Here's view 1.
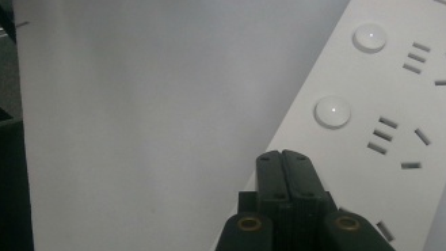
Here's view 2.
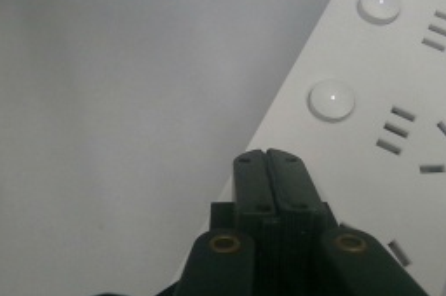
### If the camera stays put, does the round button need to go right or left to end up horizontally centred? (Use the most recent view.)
left

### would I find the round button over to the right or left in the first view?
right

